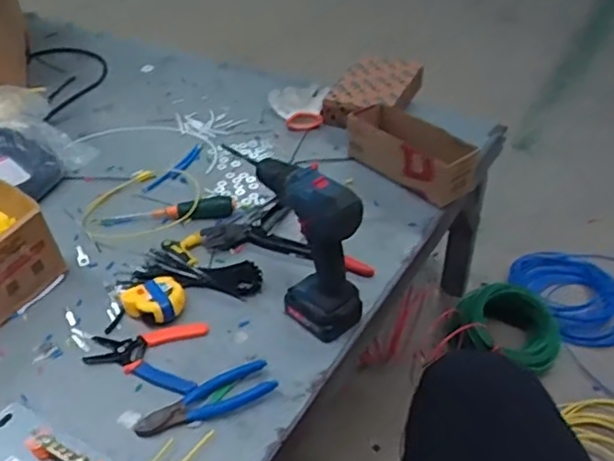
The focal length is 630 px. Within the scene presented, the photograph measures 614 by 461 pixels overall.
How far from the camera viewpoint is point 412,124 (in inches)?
51.43

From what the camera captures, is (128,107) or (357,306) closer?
(357,306)

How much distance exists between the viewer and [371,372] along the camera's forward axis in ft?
4.498

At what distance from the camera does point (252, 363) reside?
0.792m

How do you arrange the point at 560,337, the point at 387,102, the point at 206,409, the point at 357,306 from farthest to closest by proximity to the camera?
the point at 560,337, the point at 387,102, the point at 357,306, the point at 206,409

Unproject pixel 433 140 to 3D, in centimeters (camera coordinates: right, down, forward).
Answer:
(24.9, -17.8, 124.7)

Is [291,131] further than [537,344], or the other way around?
[537,344]

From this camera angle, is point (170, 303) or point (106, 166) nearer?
point (170, 303)

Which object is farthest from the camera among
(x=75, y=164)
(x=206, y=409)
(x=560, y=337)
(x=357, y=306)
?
(x=560, y=337)

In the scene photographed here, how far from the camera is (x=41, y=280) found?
934mm

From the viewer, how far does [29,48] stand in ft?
5.611

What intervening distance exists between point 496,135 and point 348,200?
2.655ft

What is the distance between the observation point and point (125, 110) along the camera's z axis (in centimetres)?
143.2

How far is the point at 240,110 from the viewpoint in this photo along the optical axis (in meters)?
1.398

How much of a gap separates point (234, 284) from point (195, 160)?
398 mm

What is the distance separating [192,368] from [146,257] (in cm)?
22.0

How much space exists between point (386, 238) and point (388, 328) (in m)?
0.453

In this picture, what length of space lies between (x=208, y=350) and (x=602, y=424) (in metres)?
0.905

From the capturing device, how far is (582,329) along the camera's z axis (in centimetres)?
156.5

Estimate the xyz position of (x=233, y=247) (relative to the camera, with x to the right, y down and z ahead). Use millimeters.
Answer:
(-117, 27, 1009)

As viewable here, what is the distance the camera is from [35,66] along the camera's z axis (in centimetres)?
162.7

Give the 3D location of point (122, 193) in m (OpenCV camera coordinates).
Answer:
(-0.334, -0.067, 1.148)

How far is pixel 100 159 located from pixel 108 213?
196 mm
